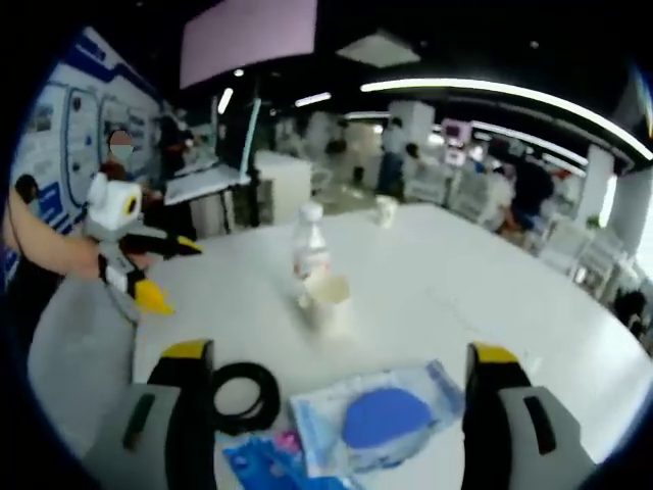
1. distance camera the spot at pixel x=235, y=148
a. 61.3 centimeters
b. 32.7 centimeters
a. 61.3 centimeters
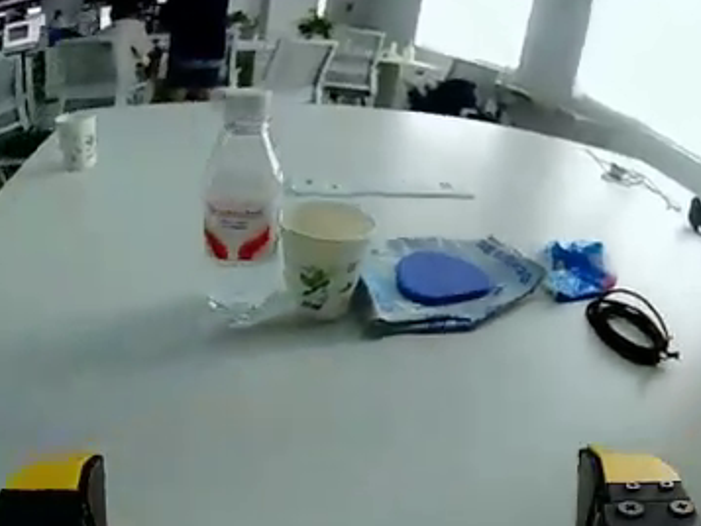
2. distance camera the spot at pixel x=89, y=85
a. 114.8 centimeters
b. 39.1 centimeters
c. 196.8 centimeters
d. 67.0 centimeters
c. 196.8 centimeters
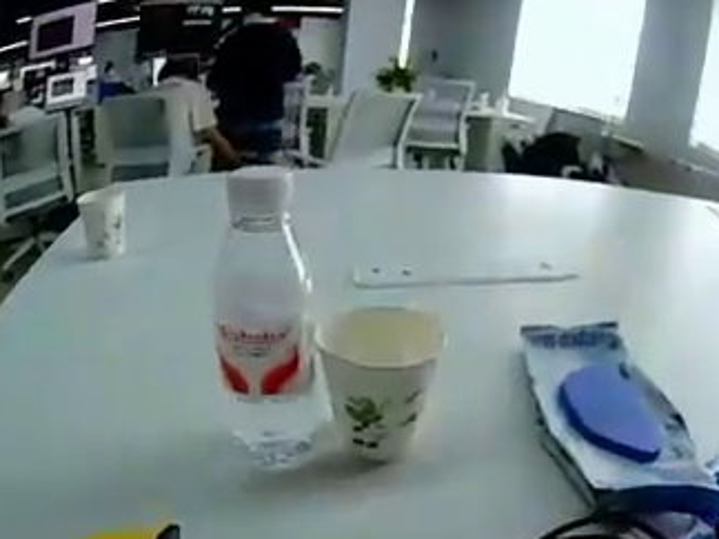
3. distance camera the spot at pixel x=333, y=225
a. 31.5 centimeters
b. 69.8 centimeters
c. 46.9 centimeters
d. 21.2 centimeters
b. 69.8 centimeters
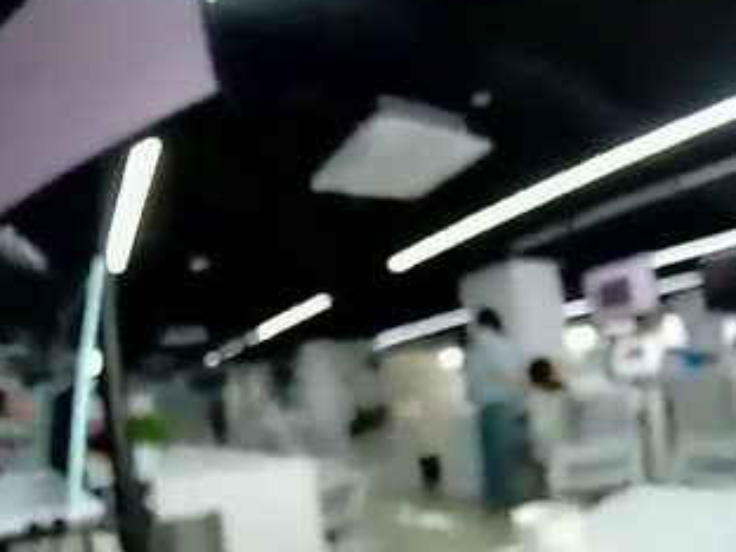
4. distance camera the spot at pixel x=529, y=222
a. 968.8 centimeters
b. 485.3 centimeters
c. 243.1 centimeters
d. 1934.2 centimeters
b. 485.3 centimeters
